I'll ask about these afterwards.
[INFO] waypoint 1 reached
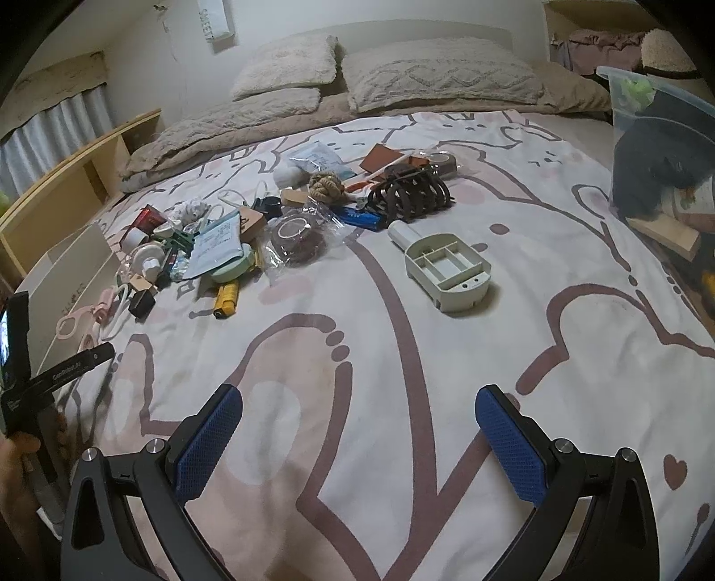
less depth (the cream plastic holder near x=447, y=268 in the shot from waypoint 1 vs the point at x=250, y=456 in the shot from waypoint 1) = The point at x=250, y=456 in the shot from waypoint 1
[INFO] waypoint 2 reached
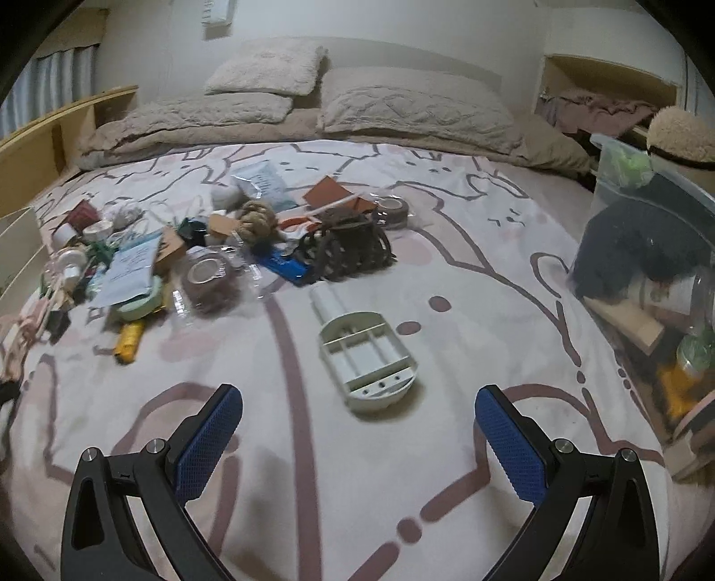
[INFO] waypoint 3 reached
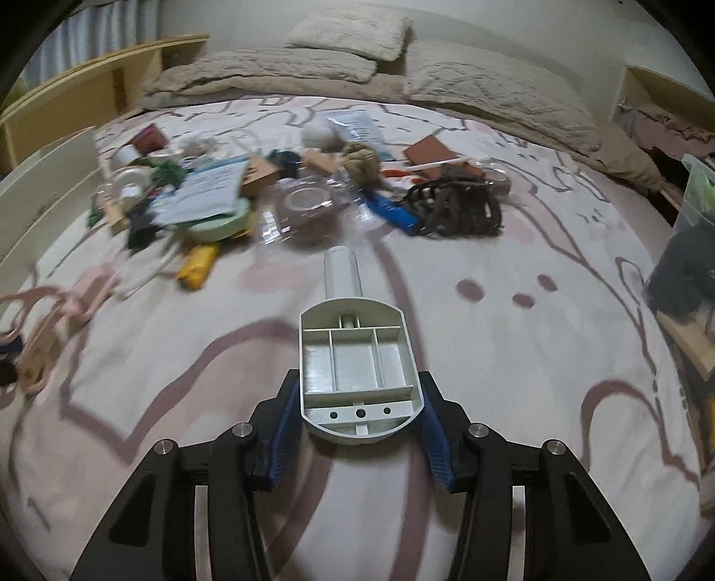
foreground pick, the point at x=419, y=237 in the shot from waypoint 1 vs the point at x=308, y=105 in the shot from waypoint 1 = The point at x=419, y=237 in the shot from waypoint 1
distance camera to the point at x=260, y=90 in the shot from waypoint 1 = 70.3cm
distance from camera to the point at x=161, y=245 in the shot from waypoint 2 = 22.1cm
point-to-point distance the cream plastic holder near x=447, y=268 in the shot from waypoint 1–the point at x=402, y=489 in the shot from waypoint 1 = 15.0cm
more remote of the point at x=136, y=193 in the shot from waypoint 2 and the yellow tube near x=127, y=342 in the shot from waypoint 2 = The point at x=136, y=193 in the shot from waypoint 2
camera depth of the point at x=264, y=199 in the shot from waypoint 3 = 20.1cm
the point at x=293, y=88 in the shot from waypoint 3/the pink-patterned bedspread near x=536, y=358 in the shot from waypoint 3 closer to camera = The pink-patterned bedspread near x=536, y=358 in the shot from waypoint 3
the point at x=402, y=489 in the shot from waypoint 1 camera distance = 11.1cm
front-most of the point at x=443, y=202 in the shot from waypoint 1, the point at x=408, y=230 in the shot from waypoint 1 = The point at x=408, y=230 in the shot from waypoint 1
